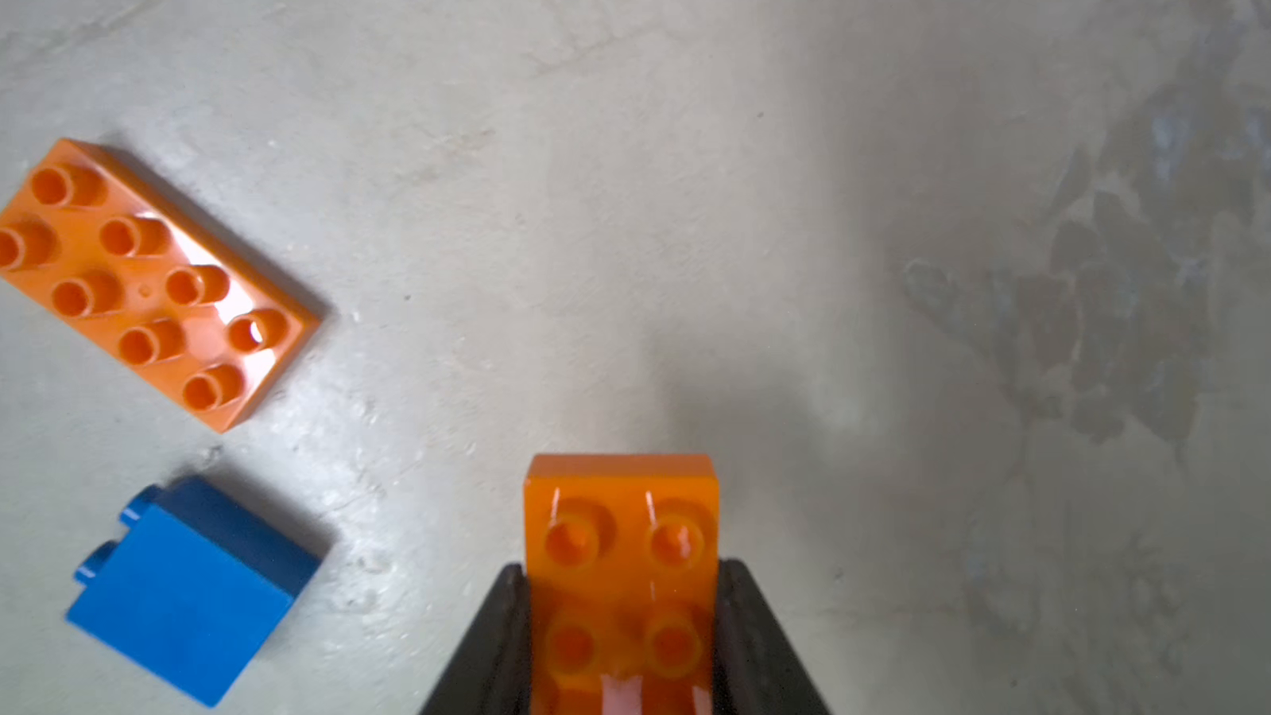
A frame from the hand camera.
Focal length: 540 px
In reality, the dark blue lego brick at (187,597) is 3.9 centimeters wide.
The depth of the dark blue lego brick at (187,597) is 12.5 centimeters.
